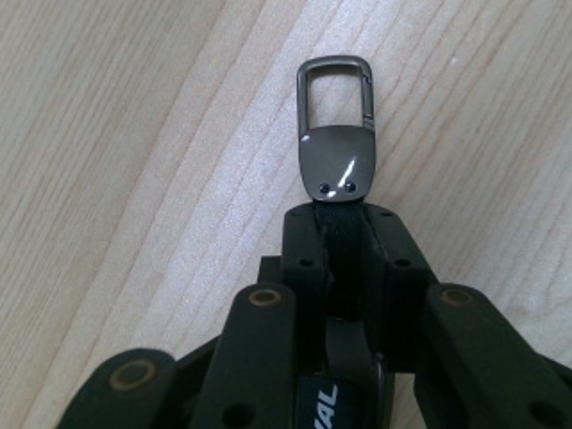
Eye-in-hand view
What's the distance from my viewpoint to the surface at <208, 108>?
Approximately 12.0 cm.
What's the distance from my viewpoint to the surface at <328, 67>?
Approximately 11.3 cm.
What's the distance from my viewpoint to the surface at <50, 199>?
Approximately 13.3 cm.
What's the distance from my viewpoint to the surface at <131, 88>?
Approximately 12.3 cm.
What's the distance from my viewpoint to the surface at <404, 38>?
Approximately 10.9 cm.
